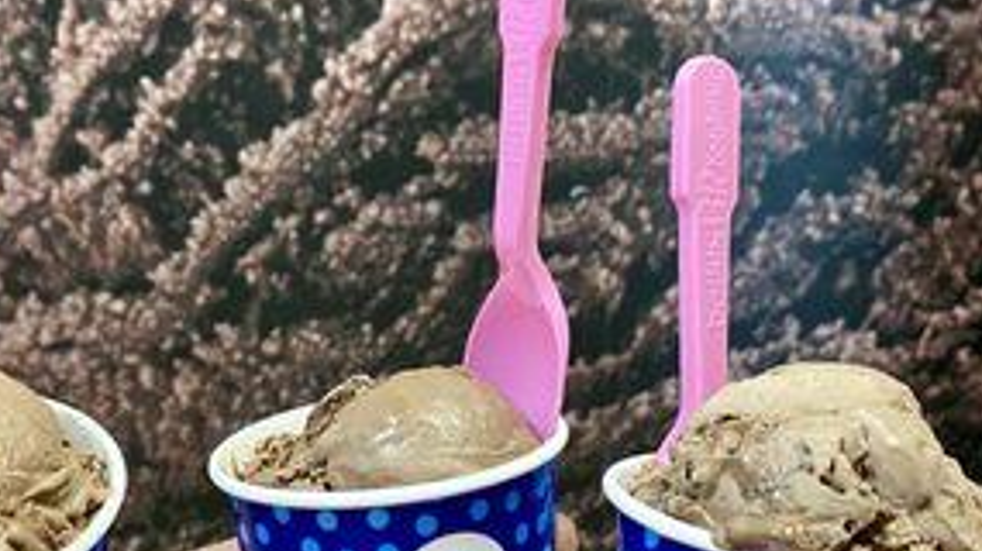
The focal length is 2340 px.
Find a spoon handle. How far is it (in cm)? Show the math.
Location: (704, 225)
Edges: (663, 459), (708, 56)
Apparent size = sqrt((708 - 663)^2 + (459 - 56)^2) = 406 px
Actual size ≈ 8.0 cm
Depth = focal length * actual size / apparent size = 2340 * 8.0 / 406 = 46.1 cm
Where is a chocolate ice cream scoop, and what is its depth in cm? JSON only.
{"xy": [842, 480], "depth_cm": 41.8}
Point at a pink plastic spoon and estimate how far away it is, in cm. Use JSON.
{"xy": [525, 98], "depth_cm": 47.3}
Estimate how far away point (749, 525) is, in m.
0.410
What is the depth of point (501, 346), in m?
0.517
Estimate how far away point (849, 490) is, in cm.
41.7
